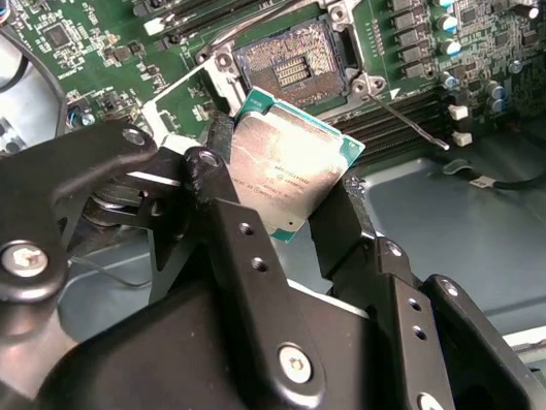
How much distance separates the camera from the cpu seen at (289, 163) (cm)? 14.2 cm
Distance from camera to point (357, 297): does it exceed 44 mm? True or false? true
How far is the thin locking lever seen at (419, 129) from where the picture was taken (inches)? 10.8 in
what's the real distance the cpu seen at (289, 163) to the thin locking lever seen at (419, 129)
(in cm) 16.4 cm
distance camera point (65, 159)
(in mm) 85 mm
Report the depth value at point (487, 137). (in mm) 281 mm
